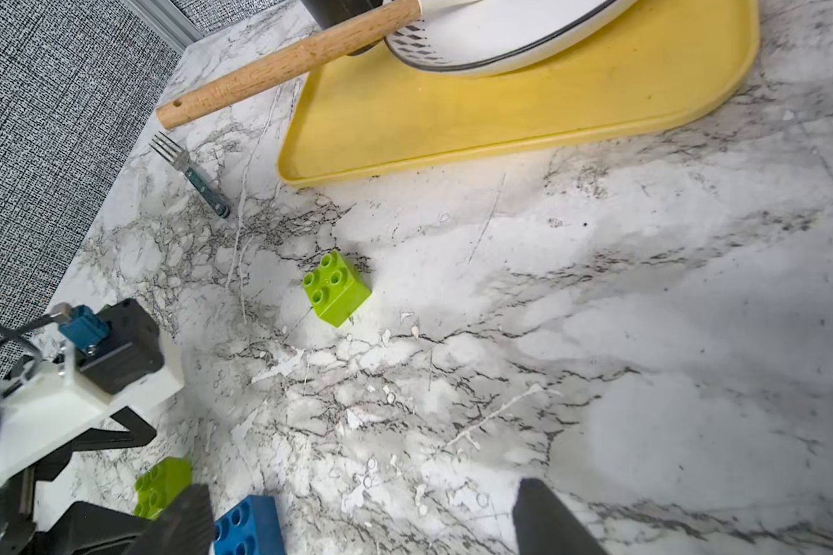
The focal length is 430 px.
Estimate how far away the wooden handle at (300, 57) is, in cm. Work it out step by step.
Real size ≈ 18.7 cm
Edges: (159, 119), (420, 5)
Size in the image = √((420 - 159)² + (119 - 5)²) = 285 px
Depth = focal length × real size / size in the image = 430 × 18.7 / 285 = 28.2 cm
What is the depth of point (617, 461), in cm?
16.6
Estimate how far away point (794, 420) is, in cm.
14.2
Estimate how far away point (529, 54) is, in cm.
22.3
